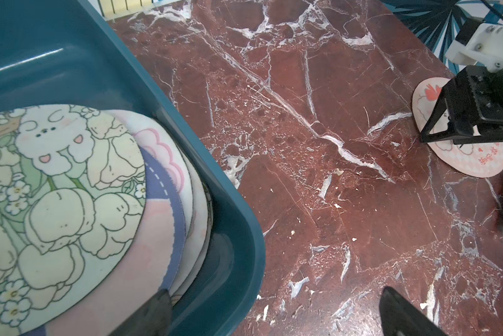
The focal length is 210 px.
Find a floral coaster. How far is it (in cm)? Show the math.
Position in the image: (61, 172)
Edge pixels: (60, 104), (60, 314)
Size in pixels = 314 − 104 = 210 px
Actual size ≈ 17.2 cm
Distance = focal length × actual size ÷ size in pixels = 210 × 17.2 ÷ 210 = 17.2 cm
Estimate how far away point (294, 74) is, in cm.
31.7
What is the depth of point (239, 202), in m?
0.163
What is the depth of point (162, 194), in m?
0.187
